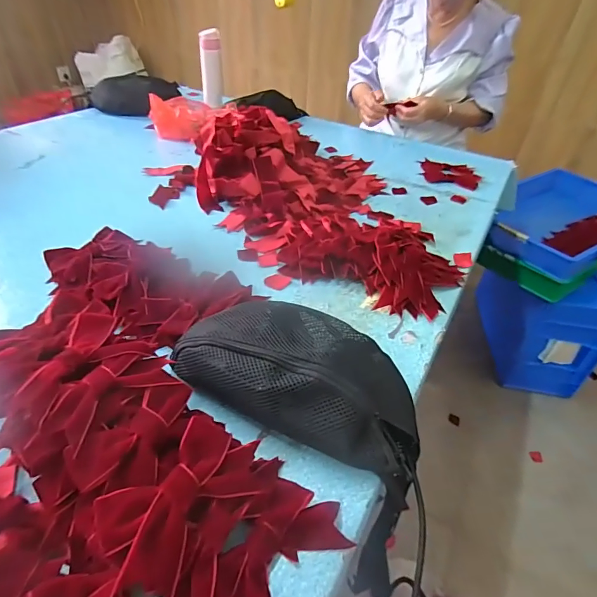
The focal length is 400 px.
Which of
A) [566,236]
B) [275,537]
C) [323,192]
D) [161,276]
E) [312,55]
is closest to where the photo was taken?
[275,537]

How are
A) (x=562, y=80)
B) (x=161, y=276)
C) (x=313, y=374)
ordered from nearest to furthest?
(x=313, y=374)
(x=161, y=276)
(x=562, y=80)

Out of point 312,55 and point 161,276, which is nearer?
point 161,276

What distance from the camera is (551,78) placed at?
1835 mm

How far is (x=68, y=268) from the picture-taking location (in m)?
0.58

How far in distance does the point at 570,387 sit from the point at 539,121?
1354 mm

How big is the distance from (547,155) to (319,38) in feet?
4.47

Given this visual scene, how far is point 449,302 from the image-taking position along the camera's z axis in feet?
2.00

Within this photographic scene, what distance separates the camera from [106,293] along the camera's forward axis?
0.53 m

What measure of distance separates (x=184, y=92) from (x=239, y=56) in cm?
131.2

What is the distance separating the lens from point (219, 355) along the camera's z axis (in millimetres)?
414

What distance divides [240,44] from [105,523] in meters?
2.74

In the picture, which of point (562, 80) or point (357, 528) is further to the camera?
point (562, 80)

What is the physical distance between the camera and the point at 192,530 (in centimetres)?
30.9

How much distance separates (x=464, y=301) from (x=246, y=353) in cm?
127.8

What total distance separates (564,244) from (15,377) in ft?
4.81

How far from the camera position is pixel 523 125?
78.92 inches

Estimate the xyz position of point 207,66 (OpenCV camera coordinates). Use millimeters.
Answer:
(-276, -706, 1202)

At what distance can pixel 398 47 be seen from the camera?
1222 mm

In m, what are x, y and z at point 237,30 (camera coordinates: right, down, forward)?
(-0.365, -1.599, 2.363)

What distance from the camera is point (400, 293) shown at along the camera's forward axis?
584 millimetres

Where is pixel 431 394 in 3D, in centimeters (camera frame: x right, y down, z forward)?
(45.7, 33.0, 136.2)

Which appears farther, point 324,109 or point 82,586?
point 324,109
